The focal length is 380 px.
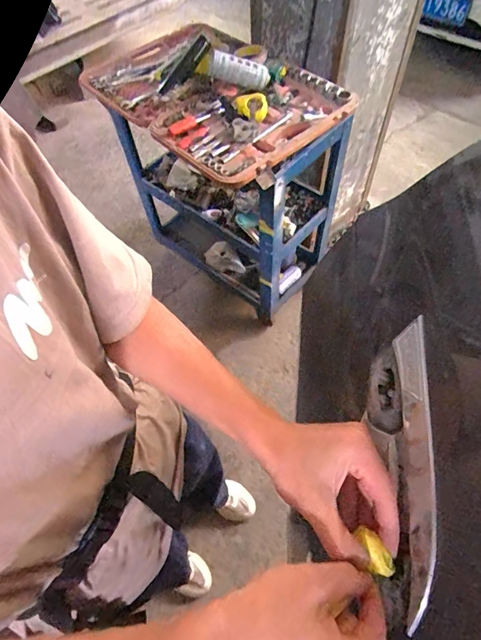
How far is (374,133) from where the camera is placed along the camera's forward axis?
4.899 feet

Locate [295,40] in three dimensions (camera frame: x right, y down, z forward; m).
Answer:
(0.169, -0.859, 1.181)

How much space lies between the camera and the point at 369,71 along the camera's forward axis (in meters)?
1.25

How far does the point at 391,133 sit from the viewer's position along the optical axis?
217.4 cm

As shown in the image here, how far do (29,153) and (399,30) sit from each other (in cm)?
137.1

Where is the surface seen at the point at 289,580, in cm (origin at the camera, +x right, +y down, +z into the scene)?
(3.3, 17.5, 25.7)

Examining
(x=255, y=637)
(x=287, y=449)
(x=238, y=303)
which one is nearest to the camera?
(x=255, y=637)

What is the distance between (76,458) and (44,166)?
0.778 feet

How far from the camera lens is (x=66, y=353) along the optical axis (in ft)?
0.96

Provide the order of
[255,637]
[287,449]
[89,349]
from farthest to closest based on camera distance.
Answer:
[89,349], [287,449], [255,637]

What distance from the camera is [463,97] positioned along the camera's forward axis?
215.8 cm

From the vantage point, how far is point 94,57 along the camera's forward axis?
226.3cm

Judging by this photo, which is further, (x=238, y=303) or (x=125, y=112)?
(x=238, y=303)

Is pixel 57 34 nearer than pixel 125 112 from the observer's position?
No

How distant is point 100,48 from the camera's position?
227.2cm

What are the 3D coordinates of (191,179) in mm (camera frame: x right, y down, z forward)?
(-183, -526, 1441)

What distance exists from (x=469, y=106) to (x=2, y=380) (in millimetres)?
2712

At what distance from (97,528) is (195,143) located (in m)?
0.90

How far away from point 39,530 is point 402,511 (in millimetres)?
292

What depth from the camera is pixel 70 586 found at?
40.3cm

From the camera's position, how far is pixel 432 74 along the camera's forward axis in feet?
7.52

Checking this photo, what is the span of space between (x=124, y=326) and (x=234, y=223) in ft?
3.29

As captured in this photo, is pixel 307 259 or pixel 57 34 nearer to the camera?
pixel 307 259
